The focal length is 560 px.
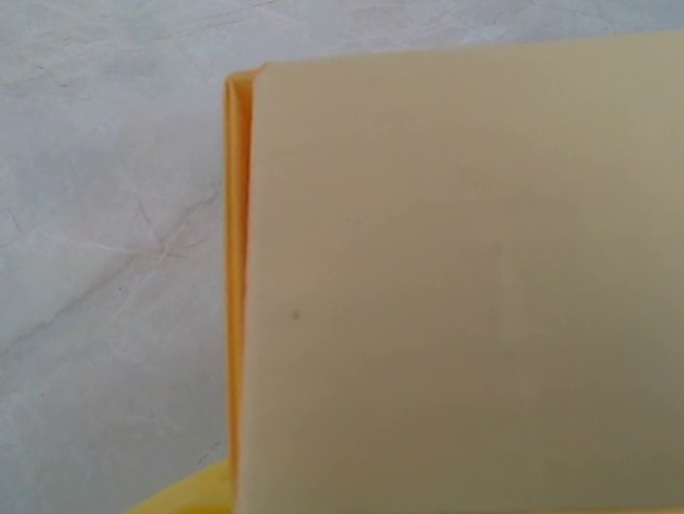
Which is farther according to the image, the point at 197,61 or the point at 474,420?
the point at 197,61

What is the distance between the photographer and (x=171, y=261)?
17.2 centimetres

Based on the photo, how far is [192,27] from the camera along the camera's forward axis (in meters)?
0.229

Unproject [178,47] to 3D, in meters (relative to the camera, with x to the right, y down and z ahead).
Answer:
(-0.067, -0.085, 0.224)

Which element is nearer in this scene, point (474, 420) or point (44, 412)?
point (474, 420)

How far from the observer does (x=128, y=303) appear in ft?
0.546

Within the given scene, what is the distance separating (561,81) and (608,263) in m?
0.017

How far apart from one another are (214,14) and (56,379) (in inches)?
6.29

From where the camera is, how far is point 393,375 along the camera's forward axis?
47mm

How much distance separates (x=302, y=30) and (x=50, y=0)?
0.127 metres

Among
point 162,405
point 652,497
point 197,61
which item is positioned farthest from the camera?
point 197,61

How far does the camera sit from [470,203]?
0.165 feet

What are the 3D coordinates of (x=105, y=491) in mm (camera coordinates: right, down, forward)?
(-61, 61, 139)

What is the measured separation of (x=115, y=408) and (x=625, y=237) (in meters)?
0.140

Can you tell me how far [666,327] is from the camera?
4.7 cm

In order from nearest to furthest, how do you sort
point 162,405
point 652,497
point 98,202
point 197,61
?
point 652,497 → point 162,405 → point 98,202 → point 197,61

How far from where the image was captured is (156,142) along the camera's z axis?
0.652 ft

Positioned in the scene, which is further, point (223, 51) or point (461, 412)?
point (223, 51)

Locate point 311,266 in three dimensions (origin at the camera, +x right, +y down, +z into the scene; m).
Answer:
(-0.003, 0.001, 0.050)

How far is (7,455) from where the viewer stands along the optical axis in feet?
0.478

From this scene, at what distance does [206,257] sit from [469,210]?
0.436ft

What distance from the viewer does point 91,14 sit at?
0.794 ft

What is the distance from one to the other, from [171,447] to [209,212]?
0.247 feet
